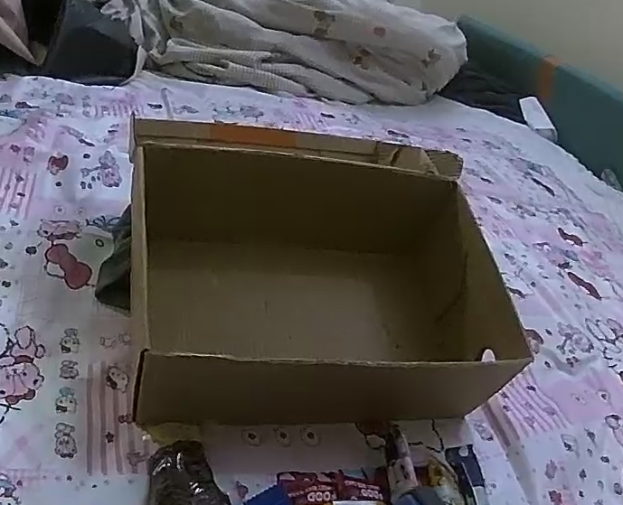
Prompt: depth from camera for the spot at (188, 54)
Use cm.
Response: 111.9

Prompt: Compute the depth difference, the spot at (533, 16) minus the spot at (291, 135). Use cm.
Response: 87.1

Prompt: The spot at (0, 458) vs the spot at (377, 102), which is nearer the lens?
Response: spot at (0, 458)

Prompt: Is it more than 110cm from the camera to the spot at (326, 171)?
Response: no

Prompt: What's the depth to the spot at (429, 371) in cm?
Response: 35.7

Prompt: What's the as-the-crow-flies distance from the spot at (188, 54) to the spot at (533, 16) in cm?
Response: 105.7

